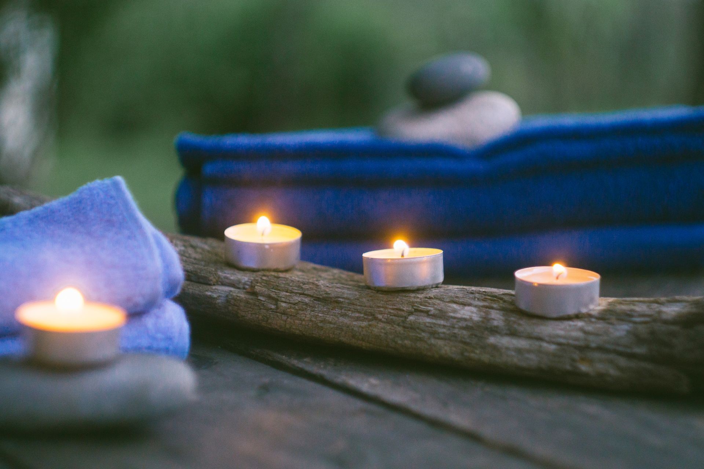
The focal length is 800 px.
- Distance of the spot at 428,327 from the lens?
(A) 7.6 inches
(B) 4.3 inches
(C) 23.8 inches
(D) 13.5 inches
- (D)
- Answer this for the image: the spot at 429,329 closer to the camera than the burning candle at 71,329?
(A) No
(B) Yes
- (A)
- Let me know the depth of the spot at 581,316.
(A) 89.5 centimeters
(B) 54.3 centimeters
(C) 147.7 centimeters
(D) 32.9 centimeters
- (D)
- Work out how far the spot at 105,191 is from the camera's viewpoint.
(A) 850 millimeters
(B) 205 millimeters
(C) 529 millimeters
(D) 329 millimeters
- (D)
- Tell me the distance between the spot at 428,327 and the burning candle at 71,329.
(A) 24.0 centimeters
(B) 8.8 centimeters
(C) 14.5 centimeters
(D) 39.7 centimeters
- (C)
